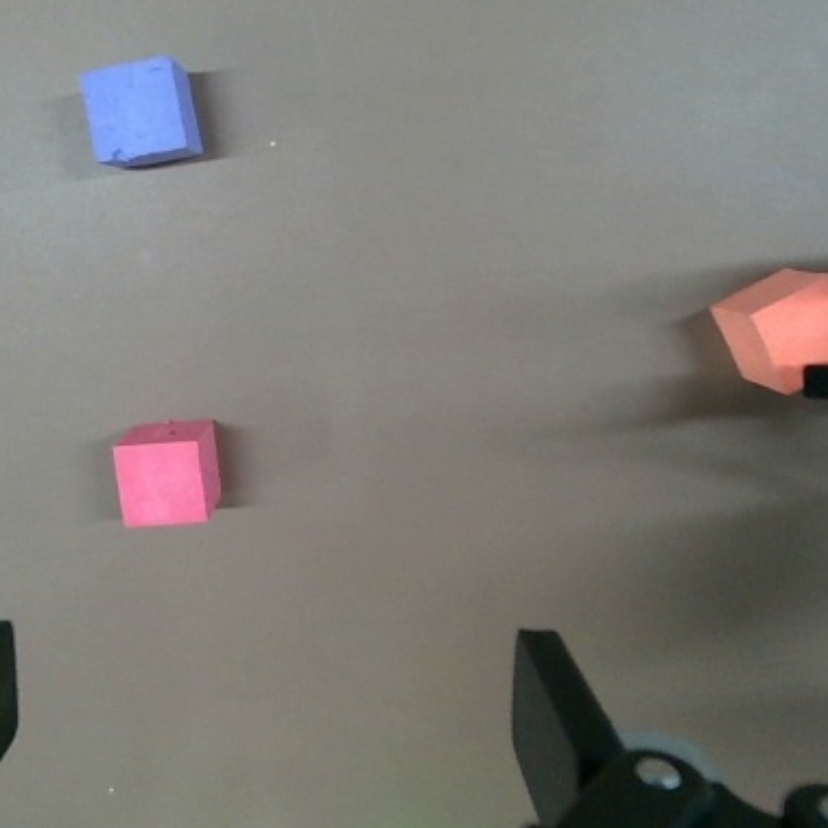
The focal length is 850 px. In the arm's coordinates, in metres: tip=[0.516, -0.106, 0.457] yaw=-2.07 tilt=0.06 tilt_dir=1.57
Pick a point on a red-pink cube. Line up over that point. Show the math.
Red-pink cube: at (164, 462)
Going straight down, the gripper lands at: (340, 367)
Error right in the image ≈ -0.119 m
Error up in the image ≈ -0.057 m
Image right, in the arm's axes = (cos(yaw), sin(yaw)) = (cos(-2.07), sin(-2.07)) = (-0.479, -0.878)
Image up, in the arm's axes = (-sin(yaw), cos(yaw)) = (0.878, -0.479)
Move = error right × image right + error up × image up = -0.119 × (-0.479, -0.878) + (-0.057) × (0.878, -0.479) = (0.007, 0.132) m
New position = tip + move = (0.516, -0.106) + (0.007, 0.132) = (0.523, 0.026) m
Length of the move = √(0.007² + 0.132²) = 0.132 m
Lined up already (within 0.02 m)? 0.132 ≥ 0.02, so no
